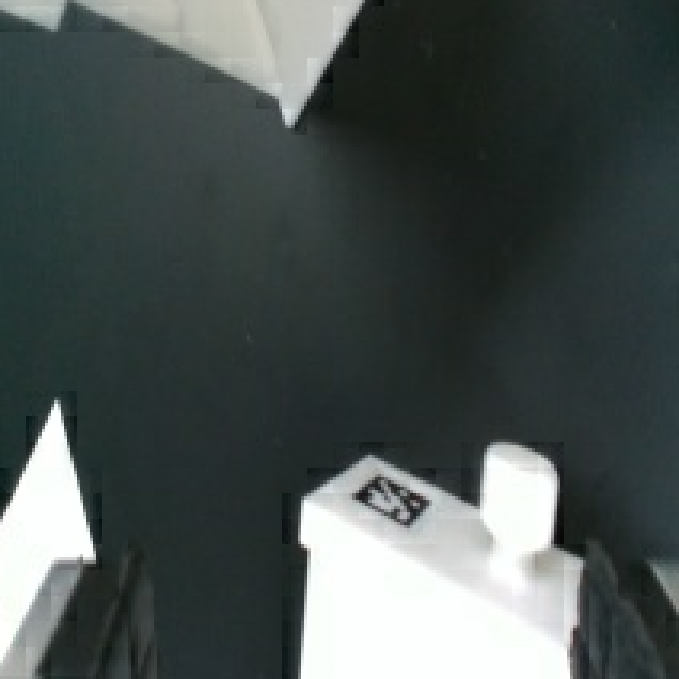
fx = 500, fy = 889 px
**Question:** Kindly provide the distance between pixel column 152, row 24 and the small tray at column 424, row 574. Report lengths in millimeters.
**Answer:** 115 millimetres

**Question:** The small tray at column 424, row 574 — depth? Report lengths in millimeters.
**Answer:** 130 millimetres

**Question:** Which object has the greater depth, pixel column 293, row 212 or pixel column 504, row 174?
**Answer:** pixel column 293, row 212

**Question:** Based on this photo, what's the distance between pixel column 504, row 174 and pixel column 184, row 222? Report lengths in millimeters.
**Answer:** 145 millimetres

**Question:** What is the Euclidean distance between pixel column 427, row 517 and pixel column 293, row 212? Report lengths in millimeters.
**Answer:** 88 millimetres

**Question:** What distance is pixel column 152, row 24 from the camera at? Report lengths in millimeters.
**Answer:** 145 millimetres

